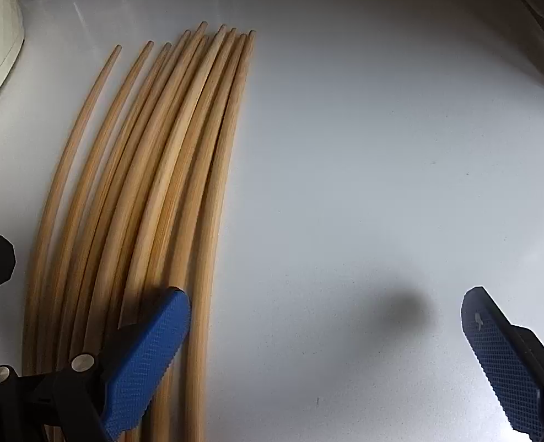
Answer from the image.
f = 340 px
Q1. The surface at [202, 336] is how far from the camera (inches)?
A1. Around 4.6 in

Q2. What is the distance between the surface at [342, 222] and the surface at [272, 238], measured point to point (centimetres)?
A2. Around 2.9 cm

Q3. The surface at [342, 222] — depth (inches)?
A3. Around 5.3 in

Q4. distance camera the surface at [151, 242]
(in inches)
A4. Around 5.2 in

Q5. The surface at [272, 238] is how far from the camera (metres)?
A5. Around 0.134 m

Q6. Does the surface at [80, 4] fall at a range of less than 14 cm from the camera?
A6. No

